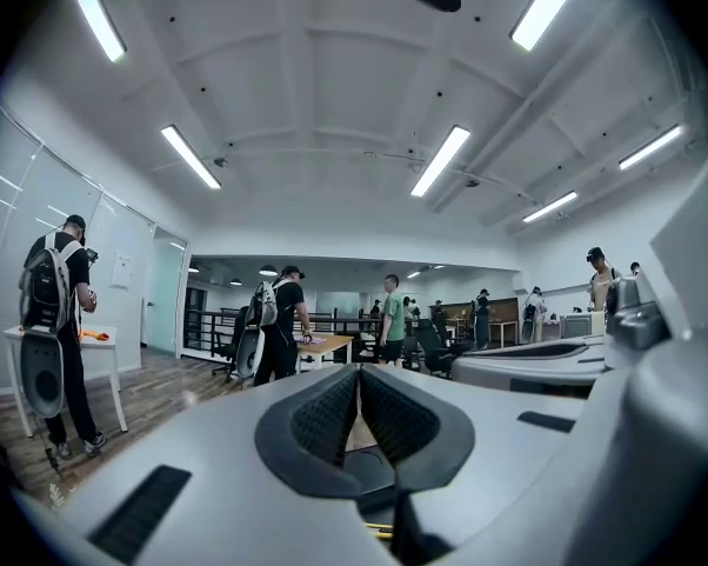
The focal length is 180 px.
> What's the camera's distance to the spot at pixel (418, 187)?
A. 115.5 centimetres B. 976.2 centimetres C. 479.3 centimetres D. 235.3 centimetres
D
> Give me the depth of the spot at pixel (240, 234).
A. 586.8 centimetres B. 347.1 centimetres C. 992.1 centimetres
B
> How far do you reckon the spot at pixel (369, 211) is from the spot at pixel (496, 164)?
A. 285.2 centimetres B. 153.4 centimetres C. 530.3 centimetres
A
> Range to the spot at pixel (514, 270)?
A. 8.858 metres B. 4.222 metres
B
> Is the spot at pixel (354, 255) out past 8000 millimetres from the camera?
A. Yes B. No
B
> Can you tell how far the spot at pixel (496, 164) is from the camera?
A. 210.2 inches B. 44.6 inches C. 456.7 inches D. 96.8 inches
D
